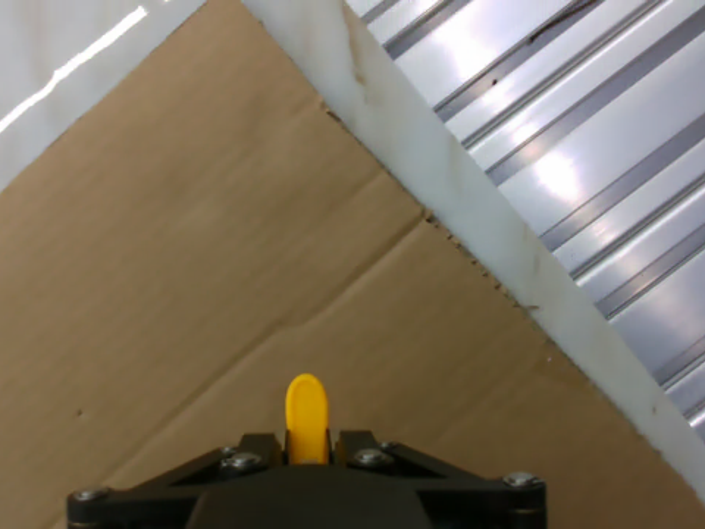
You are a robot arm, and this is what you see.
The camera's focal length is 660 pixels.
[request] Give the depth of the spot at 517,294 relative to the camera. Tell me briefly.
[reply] 31.3 cm.
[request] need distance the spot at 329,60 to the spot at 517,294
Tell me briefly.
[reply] Roughly 14.3 cm in a straight line.
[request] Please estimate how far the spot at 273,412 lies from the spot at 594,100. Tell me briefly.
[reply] They're about 20.9 cm apart.
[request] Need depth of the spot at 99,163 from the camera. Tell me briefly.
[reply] Depth: 31.7 cm.
